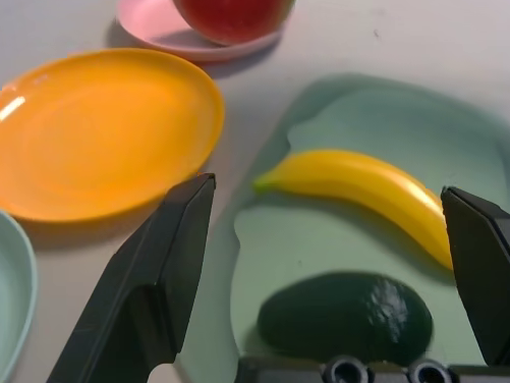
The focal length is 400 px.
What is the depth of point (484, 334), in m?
0.096
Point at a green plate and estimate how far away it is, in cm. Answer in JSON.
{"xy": [273, 240], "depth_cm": 27.8}
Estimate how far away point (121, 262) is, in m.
0.084
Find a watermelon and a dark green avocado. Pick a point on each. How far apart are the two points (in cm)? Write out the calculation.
Watermelon: pixel (228, 13), depth ≈ 39.9 cm
Dark green avocado: pixel (369, 317), depth ≈ 18.4 cm
Gap in the image plane ≈ 24.7 cm
Depth gap = 39.9 − 18.4 = 21.5 cm
Distance = √(gap in the image plane² + depth gap²) = √(24.7² + 21.5²) = 32.7 cm
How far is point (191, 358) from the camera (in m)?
0.230
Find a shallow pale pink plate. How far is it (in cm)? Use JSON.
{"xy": [149, 16], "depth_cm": 45.7}
